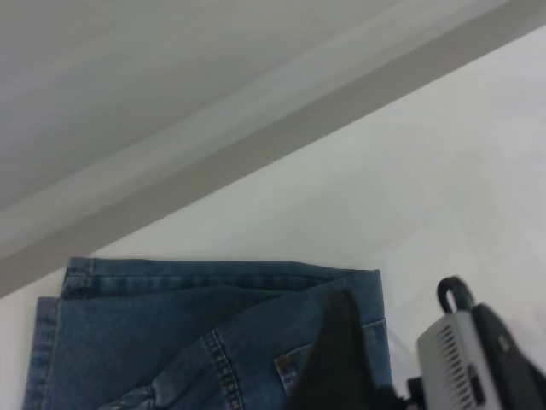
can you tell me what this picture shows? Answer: a folded piece of blue denim clothing, probably jeans, lies on a white surface with a grey and black gripper reaching in from the lower right.
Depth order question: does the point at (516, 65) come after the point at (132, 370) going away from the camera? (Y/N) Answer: Y
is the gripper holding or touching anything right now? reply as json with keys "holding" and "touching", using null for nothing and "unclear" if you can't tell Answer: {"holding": null, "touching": "unclear"}
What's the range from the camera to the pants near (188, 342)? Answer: about 0.435 metres
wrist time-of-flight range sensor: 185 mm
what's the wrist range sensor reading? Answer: 185 mm
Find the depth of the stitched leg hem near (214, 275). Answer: about 0.451 metres
